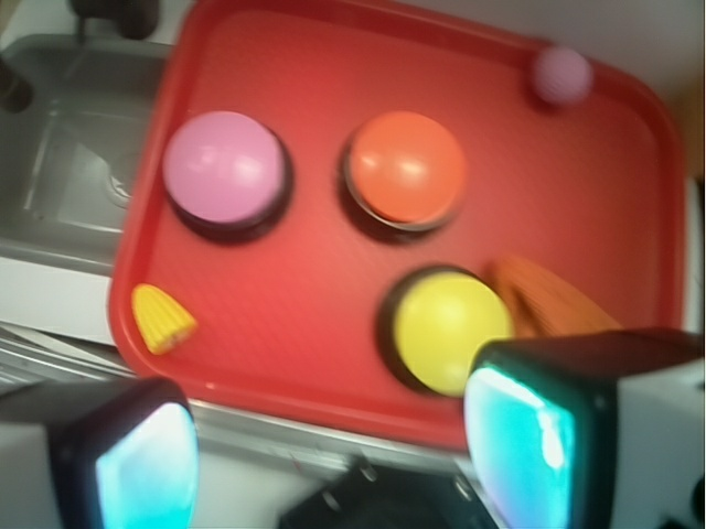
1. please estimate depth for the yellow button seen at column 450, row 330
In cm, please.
approximately 22.2 cm
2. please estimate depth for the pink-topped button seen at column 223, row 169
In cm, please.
approximately 22.1 cm
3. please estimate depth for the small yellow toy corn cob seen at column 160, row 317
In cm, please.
approximately 22.0 cm
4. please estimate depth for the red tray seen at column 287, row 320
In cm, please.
approximately 24.7 cm
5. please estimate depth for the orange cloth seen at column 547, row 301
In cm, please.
approximately 23.9 cm
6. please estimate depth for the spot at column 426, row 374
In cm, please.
approximately 22.3 cm
